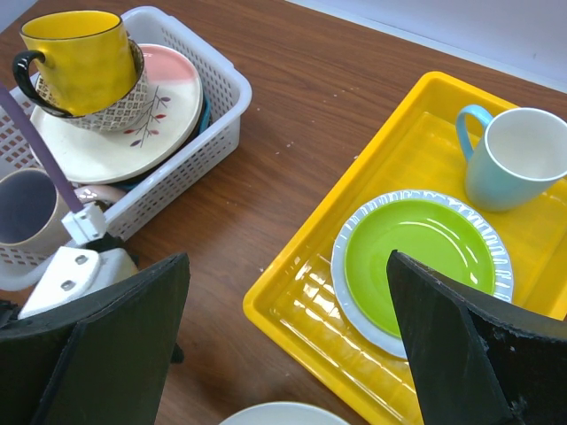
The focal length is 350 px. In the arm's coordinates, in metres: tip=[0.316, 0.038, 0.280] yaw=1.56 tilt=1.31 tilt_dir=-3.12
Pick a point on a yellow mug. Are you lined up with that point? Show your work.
Yellow mug: at (80, 48)
Where the gripper would land if lowered vertically: (319, 332)
Gap right in the picture ≈ -0.193 m
Gap up in the picture ≈ 0.216 m
Picture right, in the arm's axes = (cos(yaw), sin(yaw)) = (cos(1.56), sin(1.56)) = (0.011, 1.000)
Picture up, in the arm's axes = (-sin(yaw), cos(yaw)) = (-1.000, 0.011)
Move = gap right * picture right + gap up * picture up = -0.193 * (0.011, 1.000) + 0.216 * (-1.000, 0.011) = (-0.218, -0.191) m
New position = tip + move = (0.316, 0.038) + (-0.218, -0.191) = (0.098, -0.153) m
Distance to move = sqrt((-0.218)^2 + (-0.191)^2) = 0.290 m
Lined up (within 0.02 m)? 0.290 >= 0.02, so no
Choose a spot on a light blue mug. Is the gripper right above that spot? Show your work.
Light blue mug: at (518, 158)
Where the gripper would land if lowered vertically: (319, 332)
Gap right in the picture ≈ 0.223 m
Gap up in the picture ≈ 0.168 m
Picture right, in the arm's axes = (cos(yaw), sin(yaw)) = (cos(1.56), sin(1.56)) = (0.011, 1.000)
Picture up, in the arm's axes = (-sin(yaw), cos(yaw)) = (-1.000, 0.011)
Move = gap right * picture right + gap up * picture up = 0.223 * (0.011, 1.000) + 0.168 * (-1.000, 0.011) = (-0.166, 0.225) m
New position = tip + move = (0.316, 0.038) + (-0.166, 0.225) = (0.150, 0.263) m
Distance to move = sqrt((-0.166)^2 + 0.225^2) = 0.280 m
Lined up (within 0.02 m)? 0.280 >= 0.02, so no
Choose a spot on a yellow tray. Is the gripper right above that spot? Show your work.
Yellow tray: at (414, 152)
Where the gripper would land if lowered vertically: (319, 332)
Gap right in the picture ≈ 0.131 m
Gap up in the picture ≈ 0.222 m
Picture right, in the arm's axes = (cos(yaw), sin(yaw)) = (cos(1.56), sin(1.56)) = (0.011, 1.000)
Picture up, in the arm's axes = (-sin(yaw), cos(yaw)) = (-1.000, 0.011)
Move = gap right * picture right + gap up * picture up = 0.131 * (0.011, 1.000) + 0.222 * (-1.000, 0.011) = (-0.221, 0.133) m
New position = tip + move = (0.316, 0.038) + (-0.221, 0.133) = (0.095, 0.171) m
Distance to move = sqrt((-0.221)^2 + 0.133^2) = 0.258 m
Lined up (within 0.02 m)? 0.258 >= 0.02, so no
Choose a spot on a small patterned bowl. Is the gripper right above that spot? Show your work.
Small patterned bowl: at (120, 114)
Where the gripper would land if lowered vertically: (319, 332)
Gap right in the picture ≈ -0.190 m
Gap up in the picture ≈ 0.199 m
Picture right, in the arm's axes = (cos(yaw), sin(yaw)) = (cos(1.56), sin(1.56)) = (0.011, 1.000)
Picture up, in the arm's axes = (-sin(yaw), cos(yaw)) = (-1.000, 0.011)
Move = gap right * picture right + gap up * picture up = -0.190 * (0.011, 1.000) + 0.199 * (-1.000, 0.011) = (-0.201, -0.188) m
New position = tip + move = (0.316, 0.038) + (-0.201, -0.188) = (0.115, -0.150) m
Distance to move = sqrt((-0.201)^2 + (-0.188)^2) = 0.275 m
Lined up (within 0.02 m)? 0.275 >= 0.02, so no
